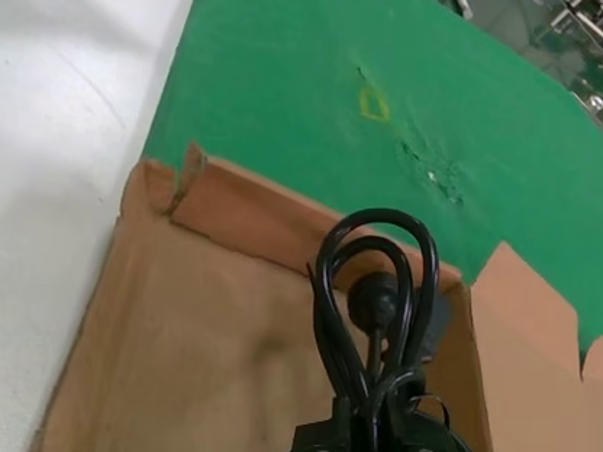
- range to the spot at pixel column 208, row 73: 41.0 cm
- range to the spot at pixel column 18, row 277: 26.7 cm
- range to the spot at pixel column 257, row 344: 30.6 cm
